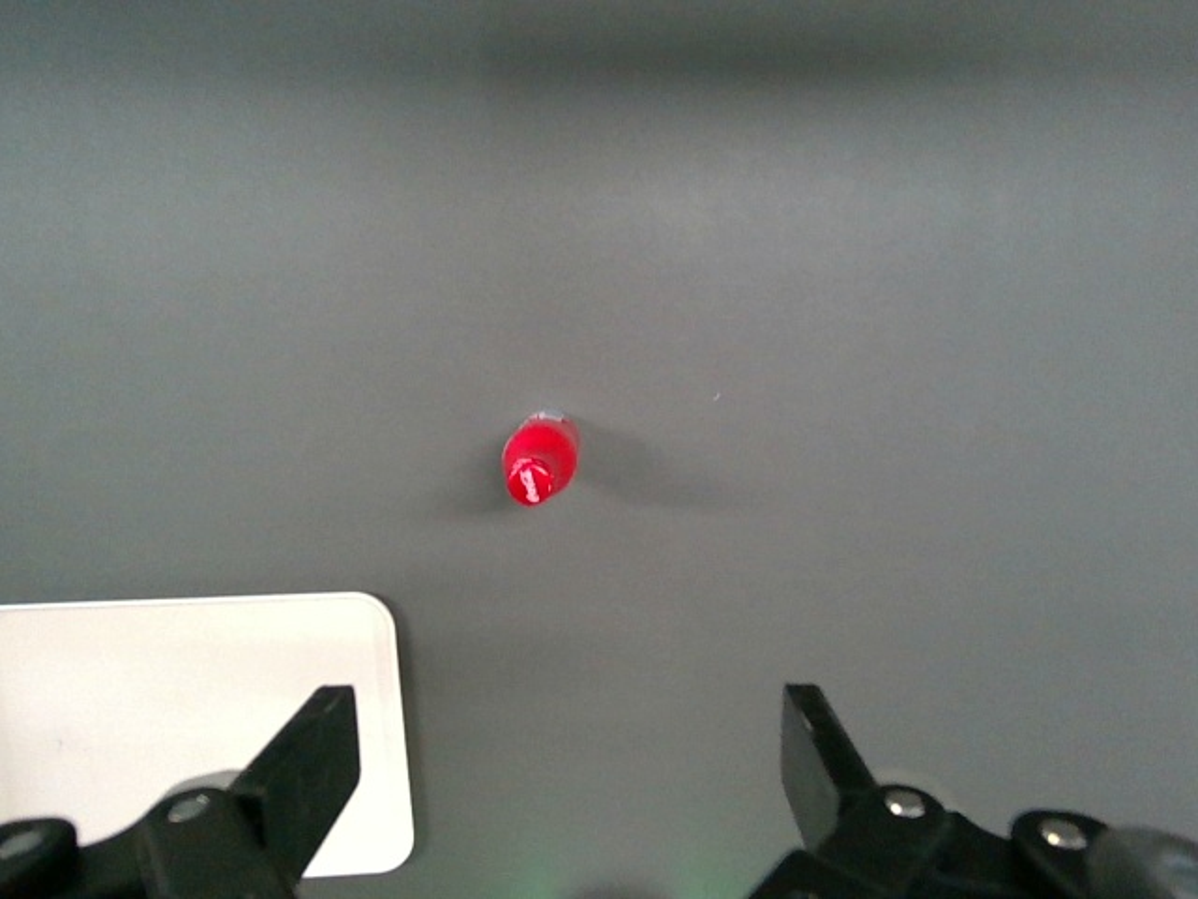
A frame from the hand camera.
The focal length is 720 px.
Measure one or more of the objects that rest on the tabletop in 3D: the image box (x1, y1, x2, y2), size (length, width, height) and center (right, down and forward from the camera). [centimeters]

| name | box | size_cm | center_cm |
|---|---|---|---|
| red bottle | [502, 410, 578, 506] | [5.2, 4.4, 14.7] | [-4.2, 0.2, 54.0] |

